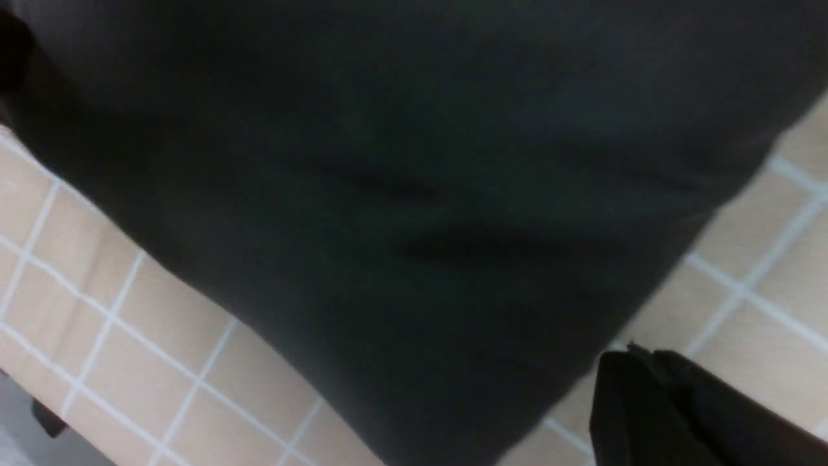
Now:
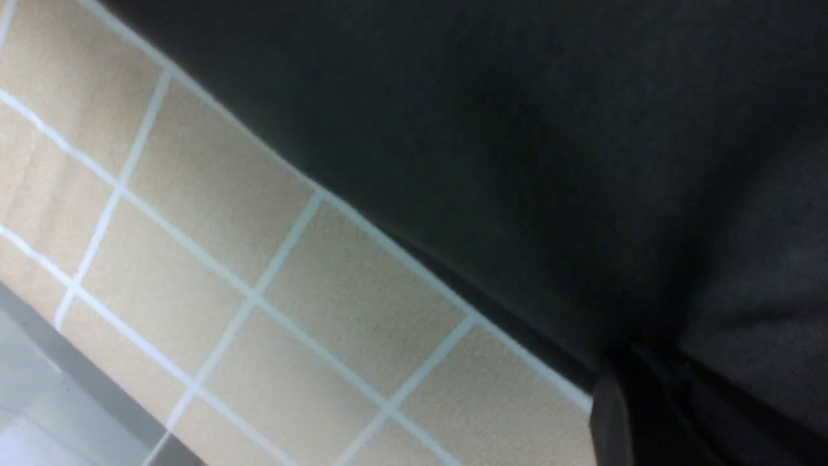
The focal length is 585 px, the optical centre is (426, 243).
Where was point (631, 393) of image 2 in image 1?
on the gripper
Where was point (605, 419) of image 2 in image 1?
on the gripper
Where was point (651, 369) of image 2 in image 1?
on the gripper
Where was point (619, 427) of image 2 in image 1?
on the gripper
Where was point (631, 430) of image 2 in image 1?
on the gripper
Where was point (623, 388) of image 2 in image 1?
on the gripper
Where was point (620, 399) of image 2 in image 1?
on the gripper
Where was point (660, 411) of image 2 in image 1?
on the gripper
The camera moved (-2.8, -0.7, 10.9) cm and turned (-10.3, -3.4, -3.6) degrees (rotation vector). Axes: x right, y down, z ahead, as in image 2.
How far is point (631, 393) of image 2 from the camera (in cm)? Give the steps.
Match in image 1: it moves with the camera, so can't triangulate
Estimated depth ~ 9.3 cm
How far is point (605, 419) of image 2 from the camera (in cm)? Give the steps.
Match in image 1: it moves with the camera, so can't triangulate
Estimated depth ~ 9.9 cm
